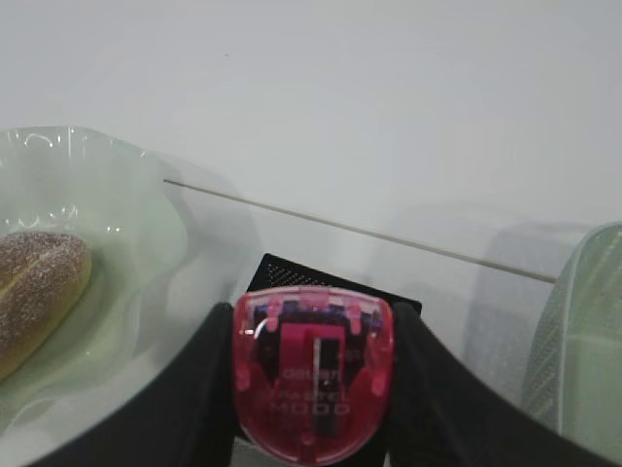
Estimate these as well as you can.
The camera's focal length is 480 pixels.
Q1. what is distance of the spot at (554, 370) to the camera
A1. The distance from the camera to the spot at (554, 370) is 19.9 cm.

Q2. what is distance of the spot at (429, 205) to the camera
A2. The distance from the camera to the spot at (429, 205) is 35.9 cm.

Q3. what is distance of the spot at (334, 117) to the camera
A3. The distance from the camera to the spot at (334, 117) is 41.7 cm.

Q4. what is distance of the spot at (99, 404) to the camera
A4. The distance from the camera to the spot at (99, 404) is 28.1 cm.

